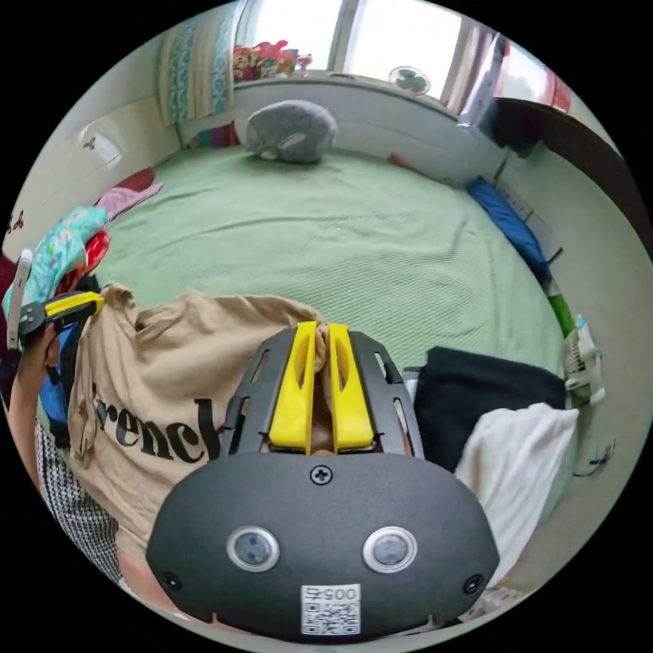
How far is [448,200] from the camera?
645 mm

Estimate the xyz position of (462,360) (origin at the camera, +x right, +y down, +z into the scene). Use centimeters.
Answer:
(15.2, 3.3, 18.2)

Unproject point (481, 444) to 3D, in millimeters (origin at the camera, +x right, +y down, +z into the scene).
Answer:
(140, 103, 119)

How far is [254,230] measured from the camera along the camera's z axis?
37.3 cm

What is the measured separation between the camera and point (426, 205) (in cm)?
56.1

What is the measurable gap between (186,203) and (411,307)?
0.725 meters

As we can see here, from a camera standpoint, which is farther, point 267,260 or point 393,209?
point 393,209

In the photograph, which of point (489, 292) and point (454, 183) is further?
point (454, 183)

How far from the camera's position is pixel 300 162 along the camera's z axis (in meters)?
0.645

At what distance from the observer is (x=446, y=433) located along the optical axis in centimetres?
15.1

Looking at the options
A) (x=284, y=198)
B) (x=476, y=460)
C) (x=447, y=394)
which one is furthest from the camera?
(x=284, y=198)

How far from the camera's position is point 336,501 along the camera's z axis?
0.126 feet

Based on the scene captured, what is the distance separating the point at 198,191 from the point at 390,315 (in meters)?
0.747

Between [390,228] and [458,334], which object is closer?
[458,334]

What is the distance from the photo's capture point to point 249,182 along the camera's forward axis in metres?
0.509

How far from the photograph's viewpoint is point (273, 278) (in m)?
0.311

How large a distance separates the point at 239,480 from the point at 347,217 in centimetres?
52.8

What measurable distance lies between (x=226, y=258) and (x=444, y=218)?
0.691 metres

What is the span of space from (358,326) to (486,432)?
21.7 centimetres

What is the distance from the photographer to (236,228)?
37.3 centimetres

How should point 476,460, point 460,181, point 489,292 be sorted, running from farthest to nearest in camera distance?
point 460,181 > point 489,292 > point 476,460

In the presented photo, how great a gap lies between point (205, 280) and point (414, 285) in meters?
0.395

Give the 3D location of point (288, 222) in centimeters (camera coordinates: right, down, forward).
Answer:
(-9.4, -25.7, 40.2)
